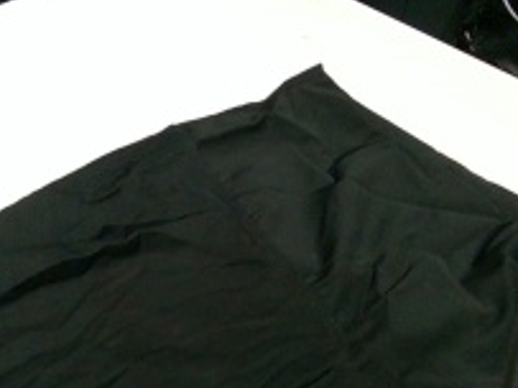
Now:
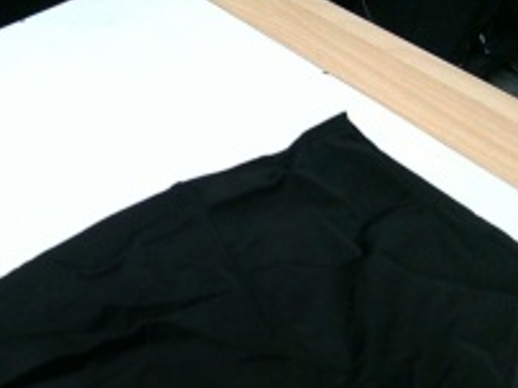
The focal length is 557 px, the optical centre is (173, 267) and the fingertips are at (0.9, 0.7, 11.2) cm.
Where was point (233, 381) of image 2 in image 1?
[218, 280]
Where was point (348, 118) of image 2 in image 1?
[323, 69]
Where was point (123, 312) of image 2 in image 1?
[121, 228]
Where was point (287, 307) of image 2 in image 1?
[266, 222]
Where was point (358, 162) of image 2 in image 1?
[332, 106]
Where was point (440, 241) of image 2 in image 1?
[403, 171]
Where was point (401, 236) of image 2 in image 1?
[370, 166]
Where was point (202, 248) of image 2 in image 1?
[192, 176]
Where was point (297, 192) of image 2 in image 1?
[277, 131]
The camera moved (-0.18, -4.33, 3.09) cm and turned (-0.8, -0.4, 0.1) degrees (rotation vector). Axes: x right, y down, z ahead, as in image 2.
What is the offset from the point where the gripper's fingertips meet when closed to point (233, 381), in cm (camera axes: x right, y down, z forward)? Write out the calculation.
Same point in image 1: (218, 280)
Lens distortion: small
Without the rotation = (218, 280) rotated by (0.8, 0.4, -0.1) degrees = (222, 272)
Disparity in y = 272 - 381 = -109 px
Pixels from centre = 272 - 267 = 5 px
Depth = (focal length * move down - pixels from centre * move ahead) / disparity = (557 * (-4.33) - 5 * 3.09) / (-109) = (-2411.81 - 15.45) / (-109) = -2427.26 / (-109) = 22.3 cm
Right of the camera = (x - centre x) * depth / focal length = (233 - 173) * 22.3 / 557 = 2.4 cm
Down from the camera = (y - centre y) * depth / focal length = (381 - 267) * 22.3 / 557 = 4.6 cm
Offset = (right, down, depth) - fingertips = (2.4, 4.6, 22.3) - (0.9, 0.7, 11.2) = (1.5, 3.9, 11.1) cm
If I closed now, would that point be between the fingertips? no
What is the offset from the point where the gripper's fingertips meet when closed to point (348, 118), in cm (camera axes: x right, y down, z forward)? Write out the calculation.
Same point in image 1: (323, 69)
Lens distortion: small
Without the rotation = (323, 69) rotated by (0.8, 0.4, -0.1) degrees = (328, 60)
Disparity in y = 60 - 118 = -58 px
Pixels from centre = 60 - 267 = -207 px
Depth = (focal length * move down - pixels from centre * move ahead) / disparity = (557 * (-4.33) - (-207) * 3.09) / (-58) = (-2411.81 - (-639.63)) / (-58) = -1772.18 / (-58) = 30.6 cm
Right of the camera = (x - centre x) * depth / focal length = (348 - 173) * 30.6 / 557 = 9.6 cm
Down from the camera = (y - centre y) * depth / focal length = (118 - 267) * 30.6 / 557 = -8.2 cm
Offset = (right, down, depth) - fingertips = (9.6, -8.2, 30.6) - (0.9, 0.7, 11.2) = (8.7, -8.9, 19.4) cm
If I closed now, would that point be between the fingertips? no
